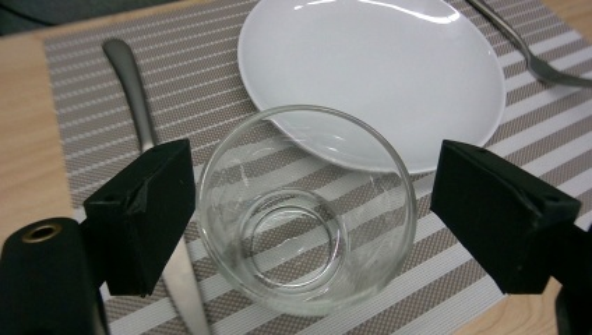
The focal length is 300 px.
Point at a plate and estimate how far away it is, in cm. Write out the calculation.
Pixel: (388, 60)
Endpoints: (246, 86), (503, 86)
Size in the image = 503 - 246 = 257 px
True size: about 19.0 cm
Distance from the camera = focal length * true size / size in the image = 300 * 19.0 / 257 = 22.2 cm
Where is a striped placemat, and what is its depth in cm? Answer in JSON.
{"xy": [443, 291], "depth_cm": 17.3}
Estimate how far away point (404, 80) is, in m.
0.234
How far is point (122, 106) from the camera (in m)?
0.207
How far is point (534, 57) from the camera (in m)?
0.264
